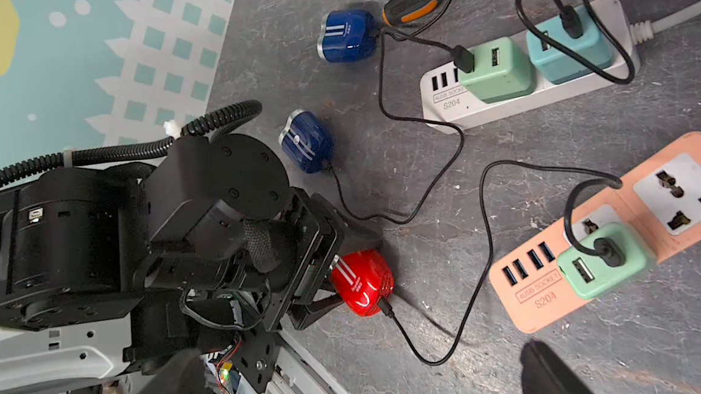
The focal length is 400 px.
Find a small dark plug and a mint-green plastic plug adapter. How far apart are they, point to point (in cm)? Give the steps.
Small dark plug: at (461, 56), depth ≈ 27.6 cm
Mint-green plastic plug adapter: at (501, 79), depth ≈ 27.6 cm
Offset in the image plane ≈ 3.1 cm
Depth offset = 27.6 - 27.6 = 0.0 cm
Straight-line distance = √(offset in the image plane² + depth offset²) = √(3.1² + 0.0²) = 3.1 cm
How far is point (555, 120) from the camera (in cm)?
31.4
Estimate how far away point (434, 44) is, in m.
0.40
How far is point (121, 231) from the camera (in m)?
0.25
